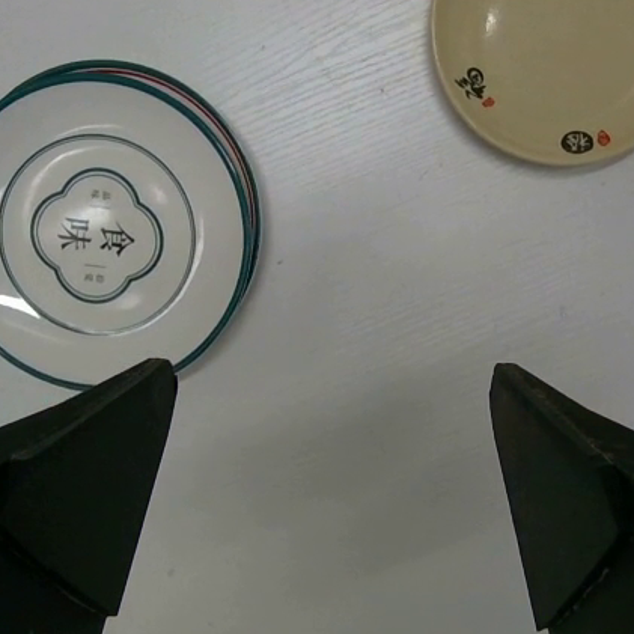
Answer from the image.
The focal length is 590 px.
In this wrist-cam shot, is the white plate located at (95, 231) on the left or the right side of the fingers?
left
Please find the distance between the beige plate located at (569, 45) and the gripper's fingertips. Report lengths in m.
0.280
